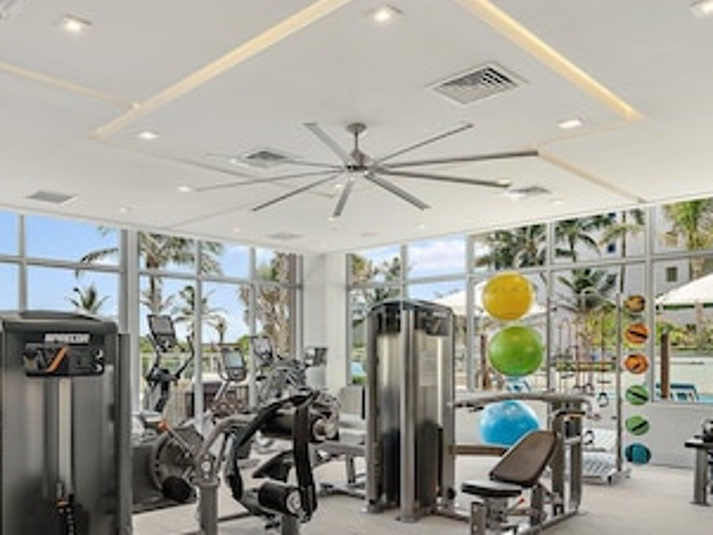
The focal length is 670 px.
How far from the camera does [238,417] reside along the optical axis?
3.12 metres

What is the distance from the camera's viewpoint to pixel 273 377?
8.61 meters

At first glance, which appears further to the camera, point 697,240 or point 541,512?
point 697,240

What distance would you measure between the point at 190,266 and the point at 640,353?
20.7 feet

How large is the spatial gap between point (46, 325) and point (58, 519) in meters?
0.90

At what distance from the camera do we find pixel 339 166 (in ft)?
19.2

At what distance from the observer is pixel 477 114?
532cm

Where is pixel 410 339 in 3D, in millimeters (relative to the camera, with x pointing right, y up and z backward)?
(432, -642, -5825)

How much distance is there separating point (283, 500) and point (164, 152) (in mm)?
3916

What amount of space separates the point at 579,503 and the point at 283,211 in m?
4.71

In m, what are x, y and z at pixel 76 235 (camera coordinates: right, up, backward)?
(-3.83, 0.43, -8.70)

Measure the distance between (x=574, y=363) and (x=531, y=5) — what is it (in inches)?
275

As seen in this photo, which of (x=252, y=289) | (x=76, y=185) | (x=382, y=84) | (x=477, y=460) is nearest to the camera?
(x=382, y=84)

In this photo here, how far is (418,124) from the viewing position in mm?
5455

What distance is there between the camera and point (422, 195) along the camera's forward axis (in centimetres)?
775

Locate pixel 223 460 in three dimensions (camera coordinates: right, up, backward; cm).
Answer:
(-68, -99, -324)

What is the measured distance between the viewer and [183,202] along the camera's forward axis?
25.5 ft

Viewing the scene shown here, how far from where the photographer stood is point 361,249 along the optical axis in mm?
11500

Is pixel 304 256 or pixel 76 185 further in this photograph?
pixel 304 256

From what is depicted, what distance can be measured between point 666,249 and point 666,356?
1362mm

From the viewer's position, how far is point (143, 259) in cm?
947

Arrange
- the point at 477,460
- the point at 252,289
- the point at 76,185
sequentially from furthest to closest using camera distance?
the point at 252,289
the point at 477,460
the point at 76,185

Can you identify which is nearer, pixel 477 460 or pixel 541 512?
pixel 541 512
